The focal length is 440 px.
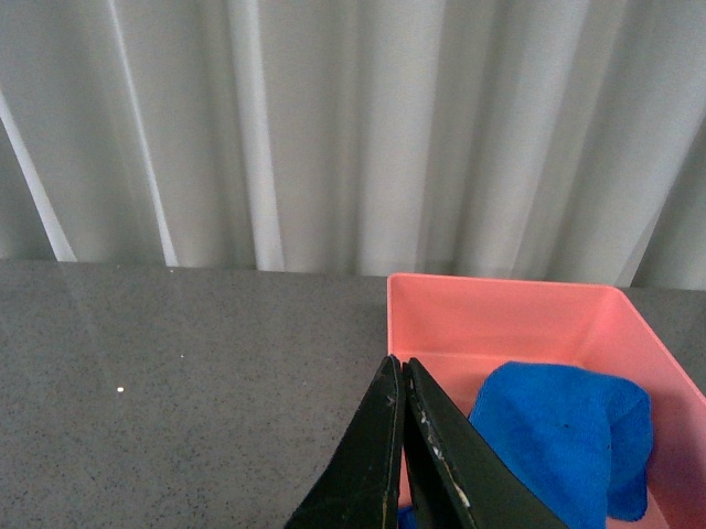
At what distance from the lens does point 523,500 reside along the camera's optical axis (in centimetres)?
6.0

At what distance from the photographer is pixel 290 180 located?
22.66 inches

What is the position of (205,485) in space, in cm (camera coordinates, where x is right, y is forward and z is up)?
(-12.6, 37.2, -18.4)

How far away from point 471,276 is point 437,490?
0.603 meters

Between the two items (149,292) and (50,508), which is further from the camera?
(149,292)

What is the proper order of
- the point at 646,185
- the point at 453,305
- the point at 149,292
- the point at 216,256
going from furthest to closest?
the point at 216,256
the point at 149,292
the point at 646,185
the point at 453,305

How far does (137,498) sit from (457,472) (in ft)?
1.273

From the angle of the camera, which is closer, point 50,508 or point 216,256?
point 50,508

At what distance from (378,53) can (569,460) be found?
0.442 m

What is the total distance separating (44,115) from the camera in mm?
542

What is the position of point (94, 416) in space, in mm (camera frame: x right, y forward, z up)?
(-255, 429, -144)

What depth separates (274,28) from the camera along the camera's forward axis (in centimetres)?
47.1

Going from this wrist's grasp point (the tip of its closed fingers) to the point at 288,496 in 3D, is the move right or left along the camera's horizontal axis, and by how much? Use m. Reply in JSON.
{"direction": "left", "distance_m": 0.062}

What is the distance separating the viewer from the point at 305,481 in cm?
37.8

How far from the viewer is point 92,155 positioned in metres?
0.593

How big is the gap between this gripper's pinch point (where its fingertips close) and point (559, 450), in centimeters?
27.8

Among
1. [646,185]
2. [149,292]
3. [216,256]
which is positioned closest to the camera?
[646,185]

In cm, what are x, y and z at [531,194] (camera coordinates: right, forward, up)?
(22.3, 55.0, 9.5)

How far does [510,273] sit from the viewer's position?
624 mm

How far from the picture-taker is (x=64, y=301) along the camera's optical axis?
0.583 meters

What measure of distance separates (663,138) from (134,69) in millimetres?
618

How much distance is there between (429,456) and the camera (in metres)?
0.073

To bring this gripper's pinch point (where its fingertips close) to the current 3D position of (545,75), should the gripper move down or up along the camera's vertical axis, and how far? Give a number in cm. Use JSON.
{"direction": "up", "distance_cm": 23.4}

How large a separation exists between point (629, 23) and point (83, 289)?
2.462 ft

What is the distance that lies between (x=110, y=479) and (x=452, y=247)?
1.634 ft

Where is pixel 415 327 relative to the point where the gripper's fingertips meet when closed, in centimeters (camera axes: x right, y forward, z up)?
(6.2, 39.6, -4.3)

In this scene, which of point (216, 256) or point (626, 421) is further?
point (216, 256)
